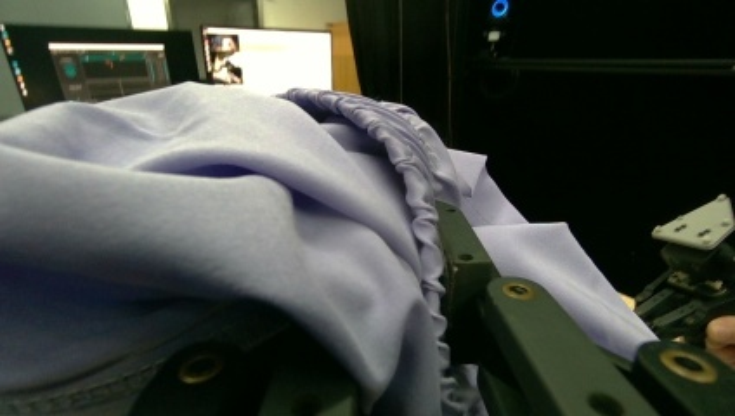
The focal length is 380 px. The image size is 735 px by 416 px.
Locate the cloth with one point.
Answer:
(215, 226)

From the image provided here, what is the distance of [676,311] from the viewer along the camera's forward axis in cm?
35.9

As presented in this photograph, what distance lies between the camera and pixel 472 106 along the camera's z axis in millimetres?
1614

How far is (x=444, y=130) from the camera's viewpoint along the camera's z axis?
5.453 feet

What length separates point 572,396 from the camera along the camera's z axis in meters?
0.05

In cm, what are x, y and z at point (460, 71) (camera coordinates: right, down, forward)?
(37.7, -55.8, 153.2)

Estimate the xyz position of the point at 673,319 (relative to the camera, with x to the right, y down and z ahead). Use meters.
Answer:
(0.290, 0.106, 0.354)

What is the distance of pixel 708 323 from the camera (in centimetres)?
33.5

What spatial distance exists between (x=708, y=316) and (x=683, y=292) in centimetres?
3.1

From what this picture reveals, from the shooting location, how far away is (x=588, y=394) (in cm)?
4.9

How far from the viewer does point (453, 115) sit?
1.58m

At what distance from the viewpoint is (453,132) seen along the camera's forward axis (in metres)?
1.61
